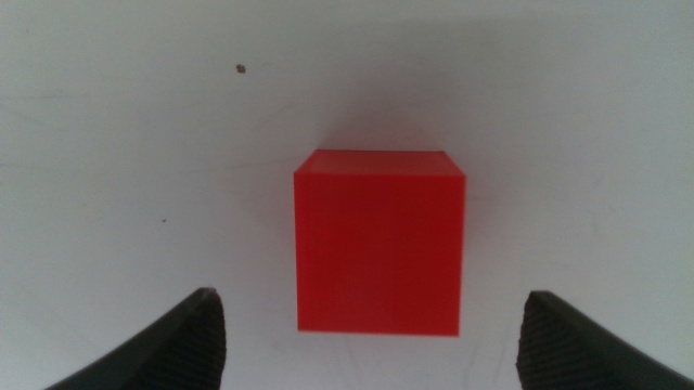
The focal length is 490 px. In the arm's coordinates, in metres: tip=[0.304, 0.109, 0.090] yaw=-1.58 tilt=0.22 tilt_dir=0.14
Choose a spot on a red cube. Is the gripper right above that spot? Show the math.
Red cube: at (378, 241)
Where the gripper would land: (369, 304)
Gap right in the image ≈ 0.002 m
Gap up in the image ≈ 0.018 m
Image right, in the arm's axes = (cos(yaw), sin(yaw)) = (cos(-1.58), sin(-1.58)) = (-0.009, -1.000)
Image up, in the arm's axes = (-sin(yaw), cos(yaw)) = (1.000, -0.009)
Move = gap right × image right + gap up × image up = 0.002 × (-0.009, -1.000) + 0.018 × (1.000, -0.009) = (0.018, -0.002) m
Goal = tip + move = (0.304, 0.109) + (0.018, -0.002) = (0.322, 0.107) m
Length of the move = √(0.018² + (-0.002)²) = 0.018 m
Lined up (within 0.02 m)? 0.018 < 0.02, so yes
